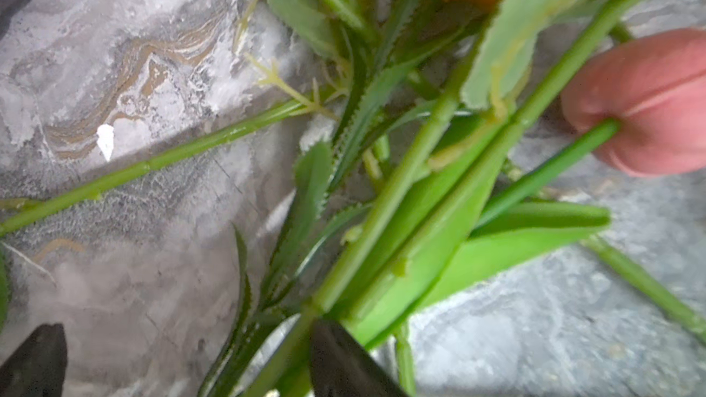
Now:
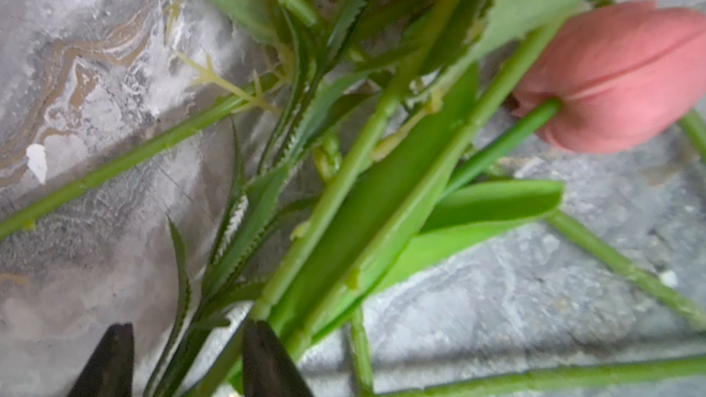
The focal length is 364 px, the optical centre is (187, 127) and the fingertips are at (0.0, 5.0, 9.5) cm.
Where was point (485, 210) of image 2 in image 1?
[535, 223]
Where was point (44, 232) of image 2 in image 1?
[103, 205]
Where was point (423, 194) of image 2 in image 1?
[475, 184]
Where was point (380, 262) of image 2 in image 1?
[429, 262]
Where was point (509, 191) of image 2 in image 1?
[558, 211]
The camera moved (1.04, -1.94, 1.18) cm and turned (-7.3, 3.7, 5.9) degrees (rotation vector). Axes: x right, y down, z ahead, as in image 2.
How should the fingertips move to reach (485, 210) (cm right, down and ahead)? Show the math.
Same point in image 1: (535, 223)
Lens distortion: small
Corrected for the turn = (535, 223) rotated by (7.3, -3.7, -5.9) degrees = (492, 139)
Parallax in y = 139 - 210 = -71 px
Pixels from centre = 139 - 127 = 12 px
Depth = (focal length · move down - pixels from centre · move ahead) / parallax = (364 · (-1.94) - 12 · 1.18) / (-71) = (-706.16 - 14.16) / (-71) = -720.32 / (-71) = 10.1 cm
Right of the camera ≈ 8.3 cm
Down from the camera ≈ 2.1 cm
From the fingertips = (right, down, depth) - fingertips = (8.3, 2.1, 10.1) - (0.0, 5.0, 9.5) = (8.3, -2.9, 0.6) cm
Would the fingertips close on that exact spot? no
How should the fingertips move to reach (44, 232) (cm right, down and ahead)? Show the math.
Same point in image 1: (103, 205)
Lens distortion: small
Corrected for the turn = (103, 205) rotated by (7.3, -3.7, -5.9) degrees = (86, 168)
Parallax in y = 168 - 232 = -64 px
Pixels from centre = 168 - 127 = 41 px
Depth = (focal length · move down - pixels from centre · move ahead) / parallax = (364 · (-1.94) - 41 · 1.18) / (-64) = (-706.16 - 48.38) / (-64) = -754.54 / (-64) = 11.8 cm
Right of the camera ≈ -4.6 cm
Down from the camera ≈ 3.2 cm
From the fingertips = (right, down, depth) - fingertips = (-4.6, 3.2, 11.8) - (0.0, 5.0, 9.5) = (-4.6, -1.8, 2.3) cm
Would the fingertips close on that exact spot? no
